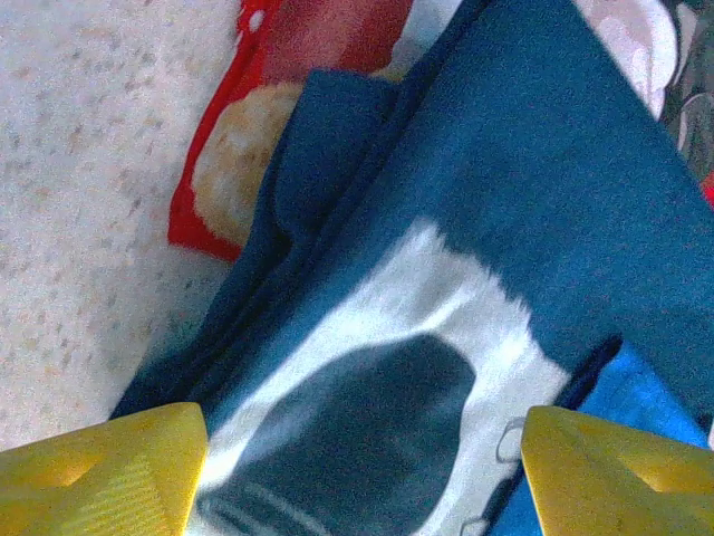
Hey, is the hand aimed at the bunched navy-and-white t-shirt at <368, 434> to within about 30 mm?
yes
